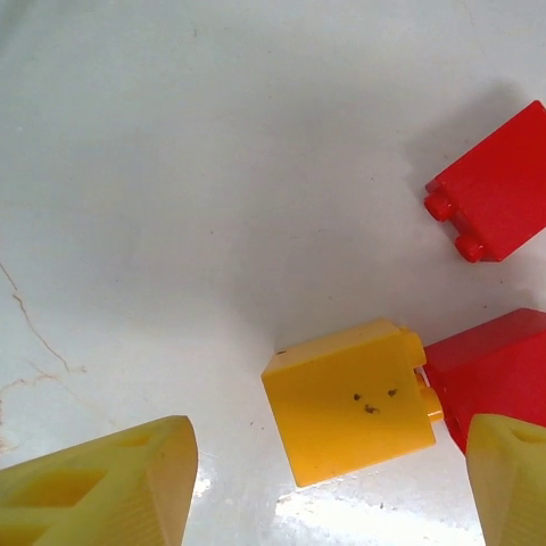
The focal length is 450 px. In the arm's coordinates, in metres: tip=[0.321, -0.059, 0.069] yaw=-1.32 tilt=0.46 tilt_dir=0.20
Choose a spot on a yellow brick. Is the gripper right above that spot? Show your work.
Yellow brick: at (350, 400)
Spot straight below the gripper: (328, 408)
Error right in the image ≈ 0.006 m
Error up in the image ≈ 0.003 m
Image right, in the arm's axes = (cos(yaw), sin(yaw)) = (cos(-1.32), sin(-1.32)) = (0.248, -0.969)
Image up, in the arm's axes = (-sin(yaw), cos(yaw)) = (0.969, 0.248)
Move = error right * image right + error up * image up = 0.006 * (0.248, -0.969) + 0.003 * (0.969, 0.248) = (0.004, -0.005) m
Goal = tip + move = (0.321, -0.059) + (0.004, -0.005) = (0.325, -0.064) m
Distance to move = sqrt(0.004^2 + (-0.005)^2) = 0.006 m
Lined up (within 0.02 m)? 0.006 < 0.02, so yes
